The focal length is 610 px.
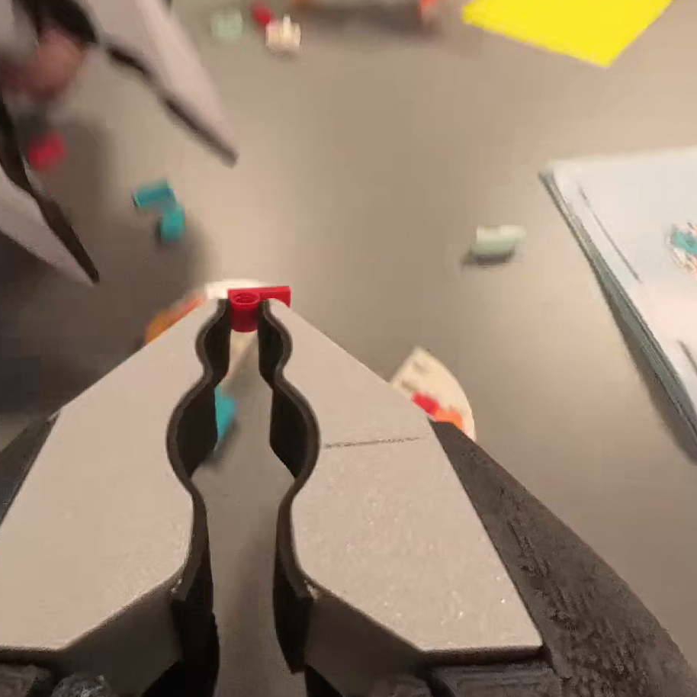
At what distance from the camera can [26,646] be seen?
0.06 m

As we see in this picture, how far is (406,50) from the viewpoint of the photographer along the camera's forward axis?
0.31 meters

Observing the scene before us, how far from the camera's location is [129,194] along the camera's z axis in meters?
0.24

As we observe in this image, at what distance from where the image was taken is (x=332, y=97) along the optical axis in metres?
0.29

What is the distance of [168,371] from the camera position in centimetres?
10.3

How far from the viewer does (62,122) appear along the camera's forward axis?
26.6 cm

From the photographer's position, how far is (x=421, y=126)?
10.93 inches

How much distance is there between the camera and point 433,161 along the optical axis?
0.26 meters

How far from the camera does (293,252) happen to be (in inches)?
9.01
